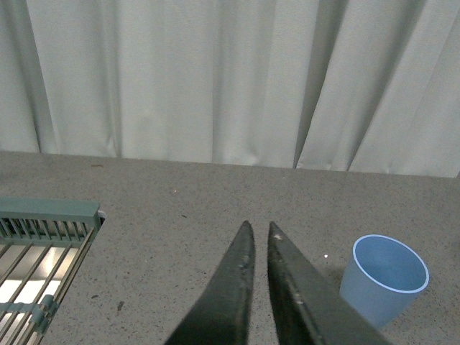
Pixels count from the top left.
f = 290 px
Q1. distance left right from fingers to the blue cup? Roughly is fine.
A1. 19 cm right

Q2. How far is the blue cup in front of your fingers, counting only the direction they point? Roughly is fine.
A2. 17 cm

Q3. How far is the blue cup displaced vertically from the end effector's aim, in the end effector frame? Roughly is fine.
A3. 22 cm down

